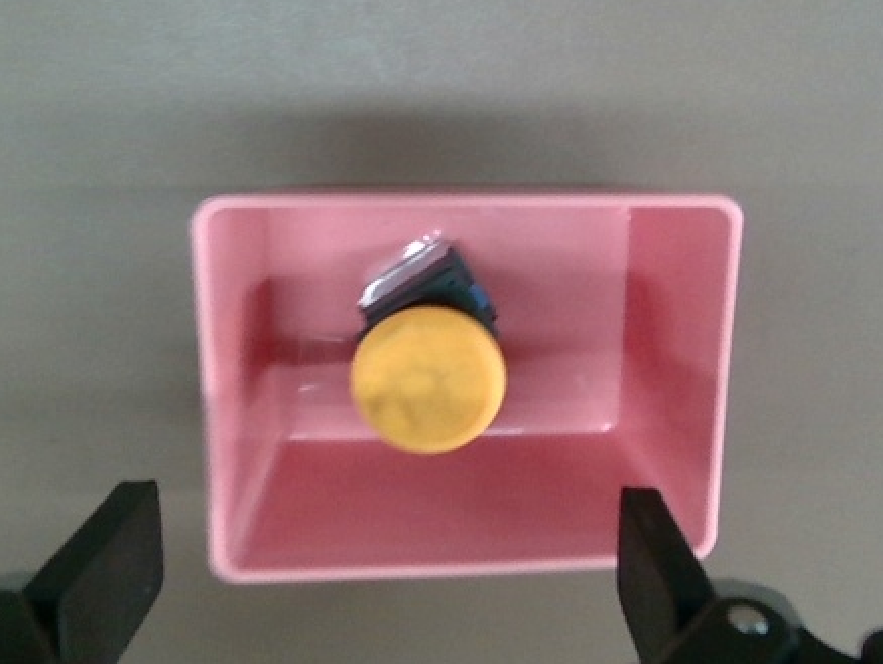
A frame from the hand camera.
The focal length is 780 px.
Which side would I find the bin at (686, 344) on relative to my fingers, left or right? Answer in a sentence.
To line up with the bin at (686, 344), the gripper must shift right.
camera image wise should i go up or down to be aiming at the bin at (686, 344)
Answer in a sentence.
To aim directly at the bin at (686, 344), the end effector must shift, in its own camera frame, up.
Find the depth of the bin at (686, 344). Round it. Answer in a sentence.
The camera sees the bin at (686, 344) at a depth of 24 centimeters.
